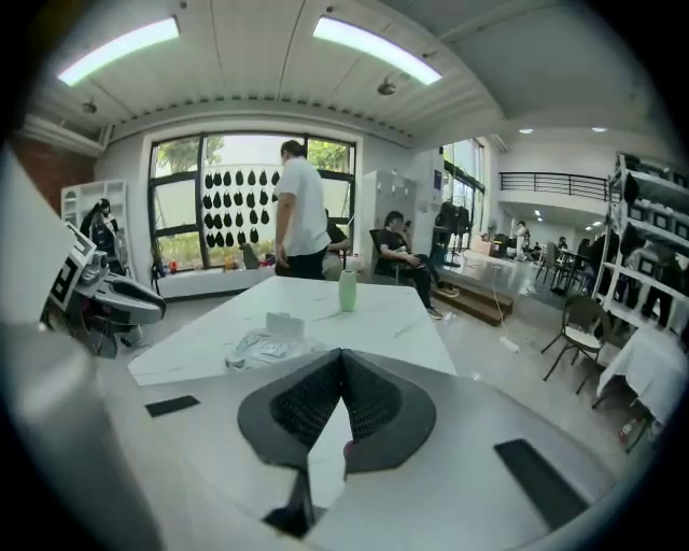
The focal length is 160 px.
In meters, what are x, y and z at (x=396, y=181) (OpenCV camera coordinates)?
(0.835, -1.460, 2.376)

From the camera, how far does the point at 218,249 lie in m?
2.170

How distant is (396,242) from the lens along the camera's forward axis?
2.080 meters

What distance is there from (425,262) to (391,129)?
259.7 cm

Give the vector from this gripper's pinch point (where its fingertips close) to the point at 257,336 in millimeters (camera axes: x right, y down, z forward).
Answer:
(-185, 90, 209)

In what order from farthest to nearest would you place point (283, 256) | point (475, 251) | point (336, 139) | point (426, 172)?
point (475, 251) > point (426, 172) > point (336, 139) > point (283, 256)

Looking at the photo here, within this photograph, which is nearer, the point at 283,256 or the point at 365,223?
the point at 283,256

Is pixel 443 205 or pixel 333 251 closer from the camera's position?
pixel 333 251

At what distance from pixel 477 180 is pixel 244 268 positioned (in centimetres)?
685.2

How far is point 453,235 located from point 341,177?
3140 mm

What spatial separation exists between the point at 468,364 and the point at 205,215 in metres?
3.710

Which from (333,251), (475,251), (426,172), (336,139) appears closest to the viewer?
(333,251)

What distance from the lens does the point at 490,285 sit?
2046mm

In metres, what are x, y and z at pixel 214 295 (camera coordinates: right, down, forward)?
(-1.958, 0.368, 2.032)

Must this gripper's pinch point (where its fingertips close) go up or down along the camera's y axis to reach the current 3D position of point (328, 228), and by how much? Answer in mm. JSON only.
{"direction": "up", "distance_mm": 606}

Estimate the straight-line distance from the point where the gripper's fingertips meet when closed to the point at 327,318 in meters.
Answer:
0.378

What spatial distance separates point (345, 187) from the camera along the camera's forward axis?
282.0 cm

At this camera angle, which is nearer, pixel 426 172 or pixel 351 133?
pixel 351 133

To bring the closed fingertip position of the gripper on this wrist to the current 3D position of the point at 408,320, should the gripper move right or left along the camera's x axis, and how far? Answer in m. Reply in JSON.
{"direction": "right", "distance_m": 0.197}

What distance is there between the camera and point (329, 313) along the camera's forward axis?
496 millimetres

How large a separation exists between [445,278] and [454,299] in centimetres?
83.3

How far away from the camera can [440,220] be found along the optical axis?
11.695 ft

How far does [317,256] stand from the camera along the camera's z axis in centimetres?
117.3

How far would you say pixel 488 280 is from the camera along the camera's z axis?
2286 mm

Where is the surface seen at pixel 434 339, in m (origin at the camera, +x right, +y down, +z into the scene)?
(0.229, 0.177, 0.368)

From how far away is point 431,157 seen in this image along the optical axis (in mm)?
3040

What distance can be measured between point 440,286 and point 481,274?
1620 mm
